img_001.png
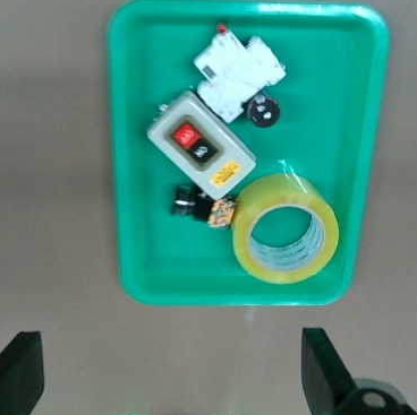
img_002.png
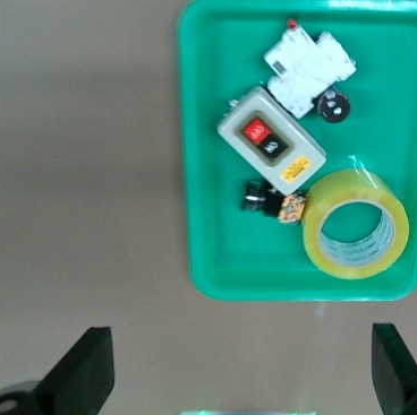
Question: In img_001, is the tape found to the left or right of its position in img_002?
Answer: Left

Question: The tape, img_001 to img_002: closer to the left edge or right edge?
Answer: Right edge

